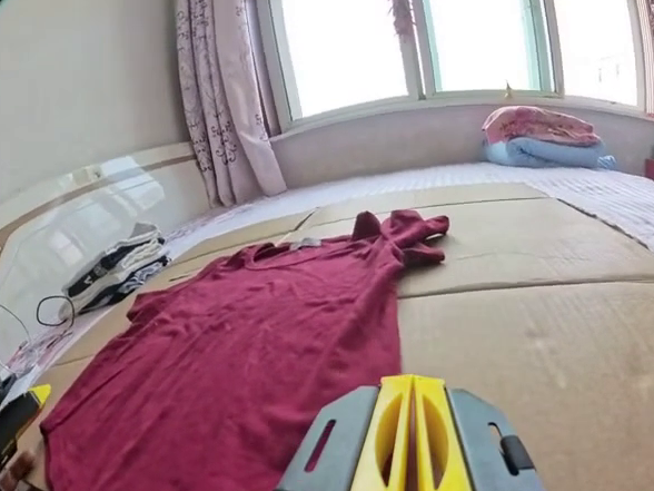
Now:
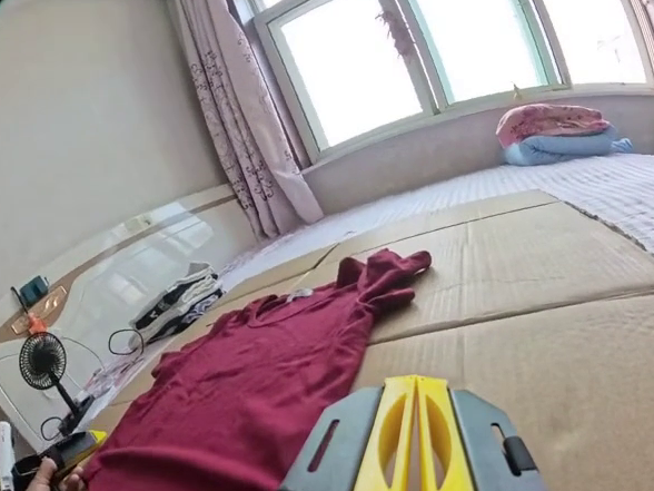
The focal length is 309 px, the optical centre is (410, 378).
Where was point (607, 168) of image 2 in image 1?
[598, 181]
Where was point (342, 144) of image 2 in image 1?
[316, 115]
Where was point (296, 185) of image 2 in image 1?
[262, 152]
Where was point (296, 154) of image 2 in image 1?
[267, 119]
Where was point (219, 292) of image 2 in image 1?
[164, 259]
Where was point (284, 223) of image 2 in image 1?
[242, 191]
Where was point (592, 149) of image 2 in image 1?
[579, 160]
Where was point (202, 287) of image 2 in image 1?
[146, 252]
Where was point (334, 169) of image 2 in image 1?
[304, 141]
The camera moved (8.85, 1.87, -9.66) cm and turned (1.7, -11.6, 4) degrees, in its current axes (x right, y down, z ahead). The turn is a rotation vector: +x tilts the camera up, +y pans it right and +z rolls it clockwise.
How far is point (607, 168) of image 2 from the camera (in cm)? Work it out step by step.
Same point in image 1: (598, 181)
Lens distortion: too large to triangulate
Estimated depth ≈ 90.1 cm
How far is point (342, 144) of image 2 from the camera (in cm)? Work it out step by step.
Same point in image 1: (316, 115)
Lens distortion: too large to triangulate
Estimated depth ≈ 195.0 cm
